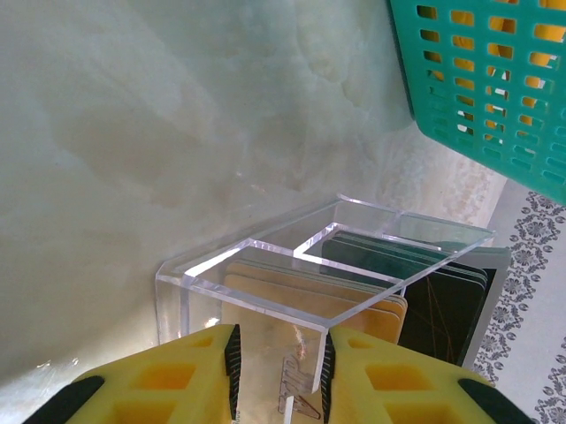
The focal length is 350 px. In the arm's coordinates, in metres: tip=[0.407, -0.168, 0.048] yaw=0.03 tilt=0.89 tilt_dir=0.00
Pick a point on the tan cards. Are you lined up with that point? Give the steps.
Tan cards: at (352, 302)
Where the gripper would land if lowered vertically: (280, 341)
Offset right in the picture ≈ 0.018 m
Offset up in the picture ≈ 0.007 m
Picture right, in the arm's axes = (cos(yaw), sin(yaw)) = (cos(0.03), sin(0.03)) = (1.000, 0.030)
Picture up, in the arm's axes = (-sin(yaw), cos(yaw)) = (-0.030, 1.000)
Move = offset right * picture right + offset up * picture up = 0.018 * (1.000, 0.030) + 0.007 * (-0.030, 1.000) = (0.018, 0.008) m
Goal = tip + move = (0.407, -0.168) + (0.018, 0.008) = (0.425, -0.160) m
Distance to move = sqrt(0.018^2 + 0.008^2) = 0.01970 m
Lined up (within 0.02 m)? 0.01970 < 0.02, so yes
